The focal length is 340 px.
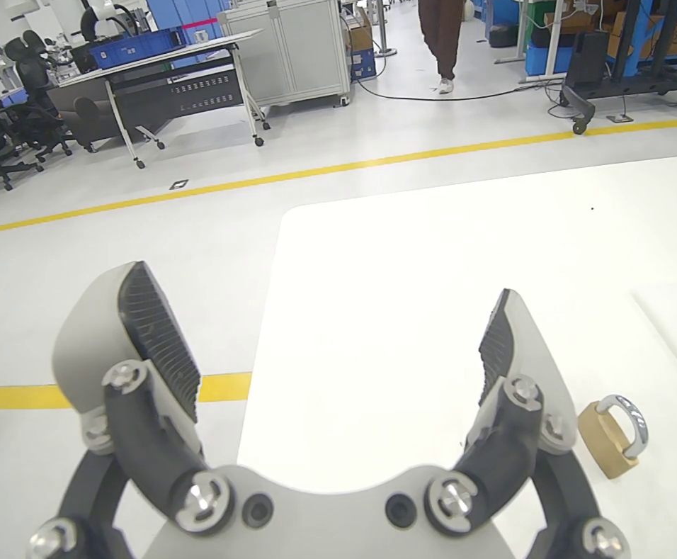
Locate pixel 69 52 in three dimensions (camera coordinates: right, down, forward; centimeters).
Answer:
(-253.0, -212.3, 295.4)

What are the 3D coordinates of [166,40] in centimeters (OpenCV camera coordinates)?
(-118.6, -164.3, 222.3)

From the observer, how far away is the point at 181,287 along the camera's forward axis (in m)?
1.515

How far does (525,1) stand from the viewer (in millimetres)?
2775

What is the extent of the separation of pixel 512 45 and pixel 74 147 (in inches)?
194.23

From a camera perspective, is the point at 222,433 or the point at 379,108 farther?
the point at 379,108

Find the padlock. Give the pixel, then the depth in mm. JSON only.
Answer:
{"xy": [612, 436], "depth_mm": 218}

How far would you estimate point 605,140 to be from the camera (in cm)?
179.6

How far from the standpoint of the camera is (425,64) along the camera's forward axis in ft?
11.385

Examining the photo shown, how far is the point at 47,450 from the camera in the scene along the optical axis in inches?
40.83

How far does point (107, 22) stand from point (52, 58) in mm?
622

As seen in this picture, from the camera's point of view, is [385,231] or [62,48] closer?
[385,231]

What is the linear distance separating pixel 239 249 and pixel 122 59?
1.865m

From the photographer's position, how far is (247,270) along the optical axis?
1523mm

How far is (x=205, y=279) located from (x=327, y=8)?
2.361 metres

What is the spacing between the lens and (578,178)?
1.526ft

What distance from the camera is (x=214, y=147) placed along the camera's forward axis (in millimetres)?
2743

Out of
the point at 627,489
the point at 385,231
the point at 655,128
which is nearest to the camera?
the point at 627,489
